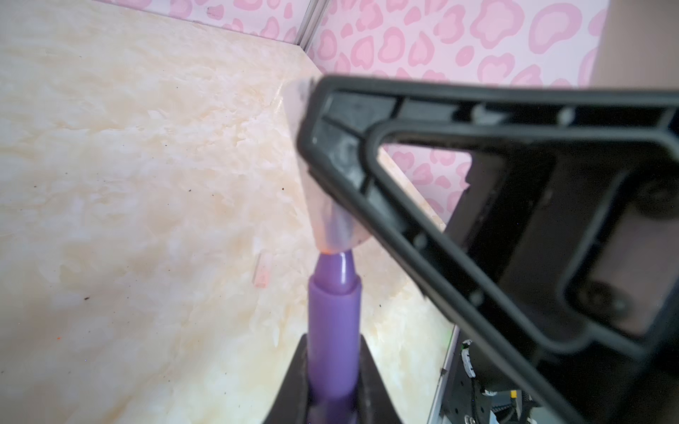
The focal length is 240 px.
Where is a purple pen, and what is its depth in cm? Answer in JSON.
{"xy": [333, 348], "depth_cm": 6.2}
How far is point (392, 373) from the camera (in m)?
0.30
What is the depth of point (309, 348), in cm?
6.6
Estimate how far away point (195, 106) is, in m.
0.35
